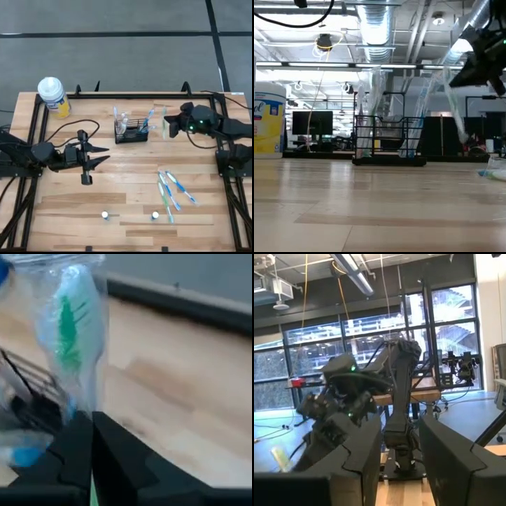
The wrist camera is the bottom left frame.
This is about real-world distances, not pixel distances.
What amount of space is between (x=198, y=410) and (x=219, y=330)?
0.103m

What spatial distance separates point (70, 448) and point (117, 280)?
40.0cm

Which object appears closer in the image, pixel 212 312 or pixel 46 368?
pixel 212 312

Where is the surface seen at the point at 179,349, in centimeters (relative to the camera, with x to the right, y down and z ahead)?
(5.6, -3.5, 36.3)

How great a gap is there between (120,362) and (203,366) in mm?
90

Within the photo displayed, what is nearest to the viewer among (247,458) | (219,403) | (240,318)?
(247,458)

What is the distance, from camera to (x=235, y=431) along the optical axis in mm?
292

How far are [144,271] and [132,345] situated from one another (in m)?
1.731

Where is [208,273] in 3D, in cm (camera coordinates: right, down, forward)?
(44.4, -59.1, 182.7)

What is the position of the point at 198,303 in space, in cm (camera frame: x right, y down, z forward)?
(7.9, -8.8, 37.4)

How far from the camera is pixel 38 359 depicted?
40.9 centimetres

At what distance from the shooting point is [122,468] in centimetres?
6.9

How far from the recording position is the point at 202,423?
0.303 meters

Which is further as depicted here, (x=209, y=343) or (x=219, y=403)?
(x=209, y=343)

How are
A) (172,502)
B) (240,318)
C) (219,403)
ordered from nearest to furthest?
(172,502) → (219,403) → (240,318)

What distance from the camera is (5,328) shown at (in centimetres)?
47.5

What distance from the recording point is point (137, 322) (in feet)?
1.331

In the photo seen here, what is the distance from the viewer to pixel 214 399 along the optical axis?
0.316 metres

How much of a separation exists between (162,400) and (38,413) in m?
0.129

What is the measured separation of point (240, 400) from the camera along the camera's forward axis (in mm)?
310

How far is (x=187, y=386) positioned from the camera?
0.331 m

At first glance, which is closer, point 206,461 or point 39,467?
point 39,467

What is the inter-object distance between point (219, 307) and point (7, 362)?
236 millimetres
